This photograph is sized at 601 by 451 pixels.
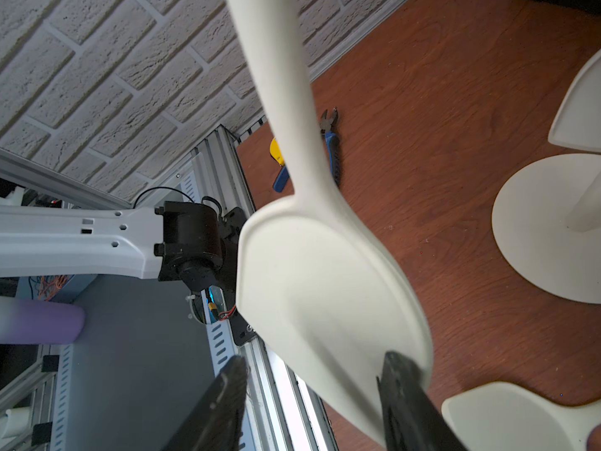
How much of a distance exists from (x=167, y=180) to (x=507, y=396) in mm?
645

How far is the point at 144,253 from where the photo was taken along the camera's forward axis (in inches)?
12.51

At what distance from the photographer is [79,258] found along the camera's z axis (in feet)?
1.004

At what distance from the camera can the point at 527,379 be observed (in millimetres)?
243

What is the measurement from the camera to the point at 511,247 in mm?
273

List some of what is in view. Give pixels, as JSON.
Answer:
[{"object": "cream blade", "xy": [319, 277]}]

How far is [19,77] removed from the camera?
0.432 m

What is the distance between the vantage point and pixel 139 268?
0.328 meters

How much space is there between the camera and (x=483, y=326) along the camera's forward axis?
0.269 m

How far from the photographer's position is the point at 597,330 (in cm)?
22.9

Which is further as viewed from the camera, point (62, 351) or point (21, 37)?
point (62, 351)

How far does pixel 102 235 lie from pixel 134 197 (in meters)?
0.399

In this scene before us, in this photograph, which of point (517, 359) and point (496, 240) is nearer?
point (517, 359)

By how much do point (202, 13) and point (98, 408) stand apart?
0.627 m

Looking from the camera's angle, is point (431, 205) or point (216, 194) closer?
point (431, 205)

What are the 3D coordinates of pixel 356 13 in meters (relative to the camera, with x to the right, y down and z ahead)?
(0.111, -0.390, 0.529)

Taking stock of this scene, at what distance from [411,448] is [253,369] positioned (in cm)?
33.8

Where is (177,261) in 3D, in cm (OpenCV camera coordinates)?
(-13.8, 3.7, 32.7)
